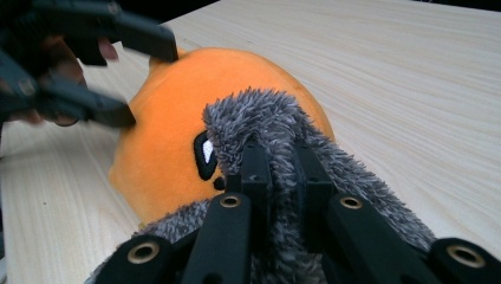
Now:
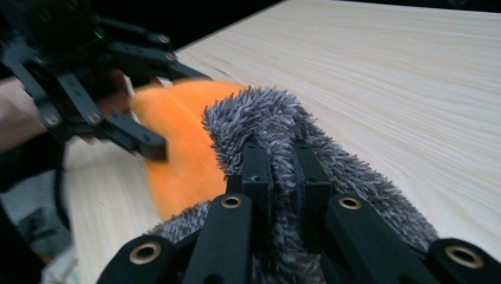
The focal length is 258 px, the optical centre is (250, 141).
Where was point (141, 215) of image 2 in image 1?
[91, 214]
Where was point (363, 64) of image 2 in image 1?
[341, 53]
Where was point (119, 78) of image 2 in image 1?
[62, 49]
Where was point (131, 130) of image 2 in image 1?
moved
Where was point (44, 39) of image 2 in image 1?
out of view
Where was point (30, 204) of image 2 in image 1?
out of view
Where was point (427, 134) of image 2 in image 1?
[405, 127]
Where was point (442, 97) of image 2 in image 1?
[419, 91]
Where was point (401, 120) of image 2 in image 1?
[379, 112]
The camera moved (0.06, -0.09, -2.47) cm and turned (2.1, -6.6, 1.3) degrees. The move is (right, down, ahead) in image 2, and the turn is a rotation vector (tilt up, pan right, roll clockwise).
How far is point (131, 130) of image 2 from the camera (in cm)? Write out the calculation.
Match in image 1: it moved, so can't triangulate
Estimated depth ≈ 14.7 cm
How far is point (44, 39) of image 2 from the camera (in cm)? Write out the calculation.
Match in image 1: out of view, so can't triangulate
Estimated depth ≈ 17.1 cm
